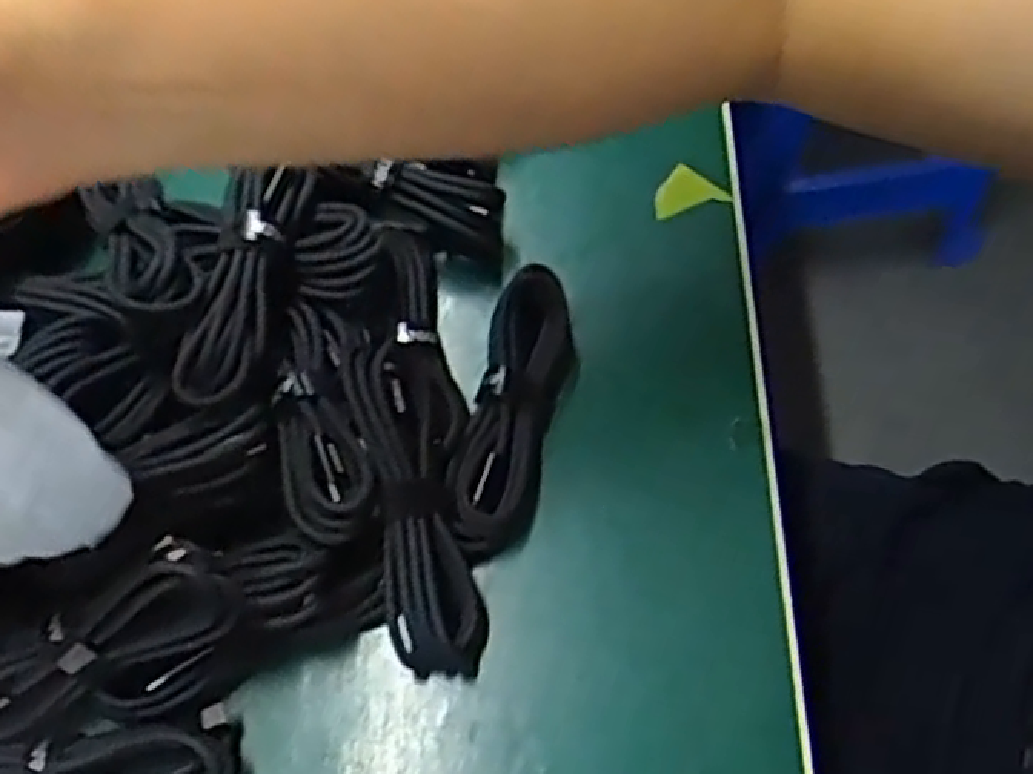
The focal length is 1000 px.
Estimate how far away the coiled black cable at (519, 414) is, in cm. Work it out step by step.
Endpoints: (551, 270), (472, 565)
Actual span: about 11.6 cm
Span in the image = sqrt((551 - 472)^2 + (565 - 270)^2) = 305 px
Depth = focal length * actual span / span in the image = 1000 * 11.6 / 305 = 38.0 cm
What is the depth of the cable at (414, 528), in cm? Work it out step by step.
Endpoints: (385, 339), (449, 677)
Actual span: about 11.9 cm
Span in the image = sqrt((449 - 385)^2 + (677 - 339)^2) = 344 px
Depth = focal length * actual span / span in the image = 1000 * 11.9 / 344 = 34.6 cm
